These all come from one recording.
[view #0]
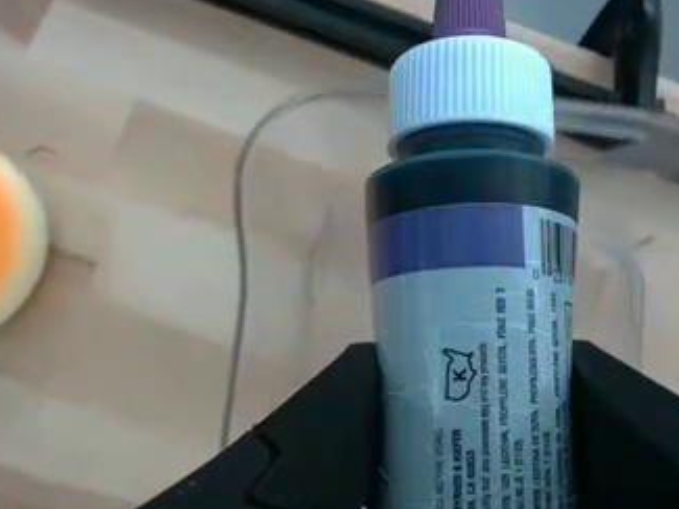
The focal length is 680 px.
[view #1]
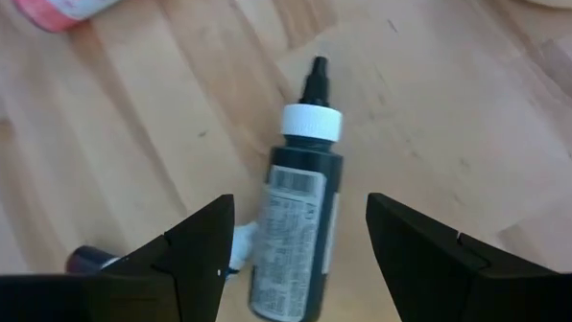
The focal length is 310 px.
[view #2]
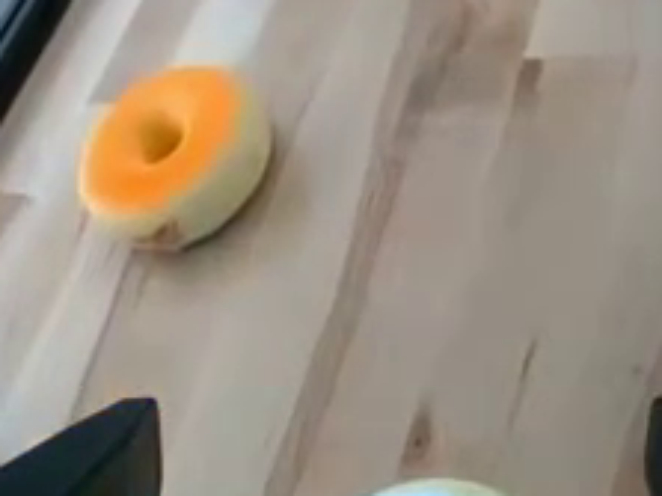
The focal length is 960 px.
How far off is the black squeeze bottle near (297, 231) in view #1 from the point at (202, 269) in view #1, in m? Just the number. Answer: 0.064
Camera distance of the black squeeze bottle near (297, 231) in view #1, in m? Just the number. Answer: 0.130
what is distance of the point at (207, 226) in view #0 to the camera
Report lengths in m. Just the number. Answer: 0.304
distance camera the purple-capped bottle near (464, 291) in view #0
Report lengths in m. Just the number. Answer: 0.089
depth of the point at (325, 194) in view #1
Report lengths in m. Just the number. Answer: 0.132
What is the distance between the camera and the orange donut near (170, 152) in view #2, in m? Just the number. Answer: 0.395
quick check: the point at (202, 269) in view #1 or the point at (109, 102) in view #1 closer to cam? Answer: point at (202, 269) in view #1
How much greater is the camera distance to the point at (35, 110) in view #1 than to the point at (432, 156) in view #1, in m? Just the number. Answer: 0.056
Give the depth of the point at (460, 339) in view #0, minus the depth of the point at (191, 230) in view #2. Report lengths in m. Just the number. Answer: -0.286
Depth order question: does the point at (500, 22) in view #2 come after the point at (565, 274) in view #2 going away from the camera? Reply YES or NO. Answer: YES.
